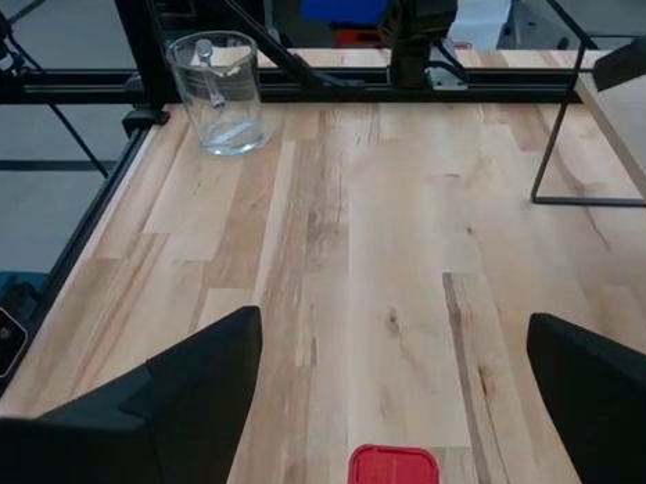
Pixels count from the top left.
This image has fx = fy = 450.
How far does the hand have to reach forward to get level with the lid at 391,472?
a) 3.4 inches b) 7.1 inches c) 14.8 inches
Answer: a)
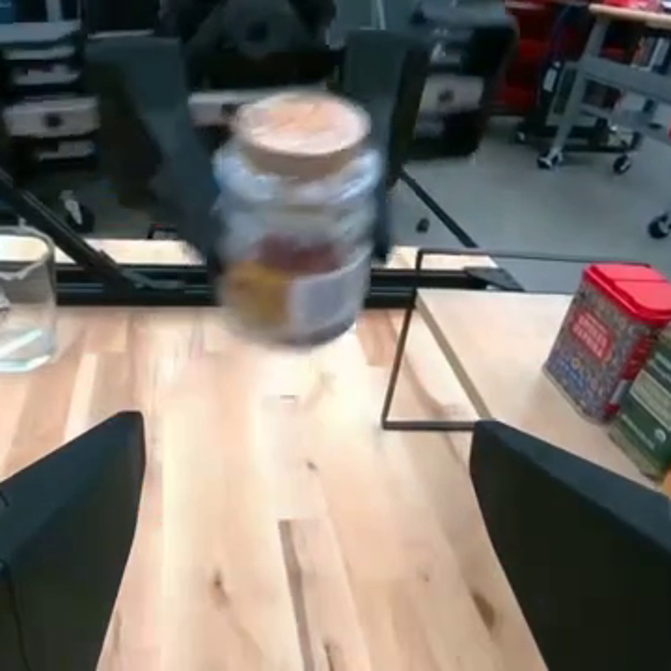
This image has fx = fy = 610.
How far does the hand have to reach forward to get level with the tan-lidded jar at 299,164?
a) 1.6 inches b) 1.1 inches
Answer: a)
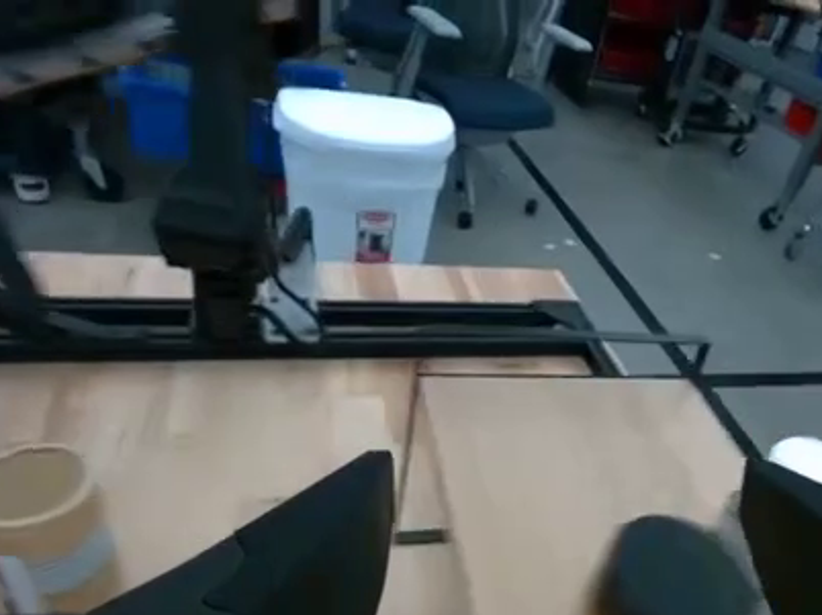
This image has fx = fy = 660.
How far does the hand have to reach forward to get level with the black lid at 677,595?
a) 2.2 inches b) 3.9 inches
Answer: a)
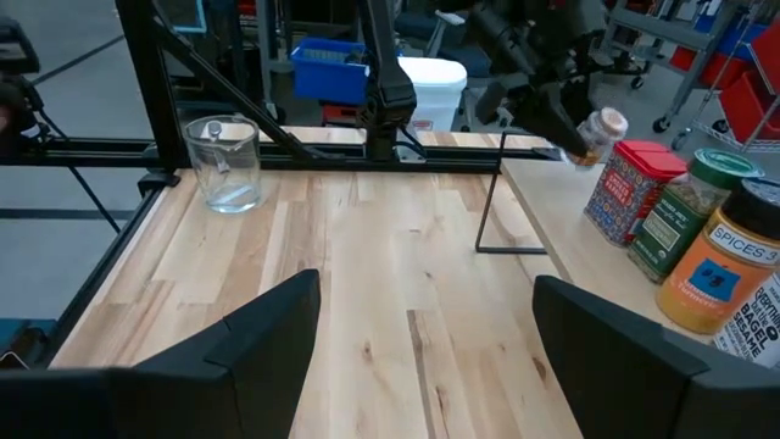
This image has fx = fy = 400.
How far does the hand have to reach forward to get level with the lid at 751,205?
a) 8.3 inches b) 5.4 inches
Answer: b)
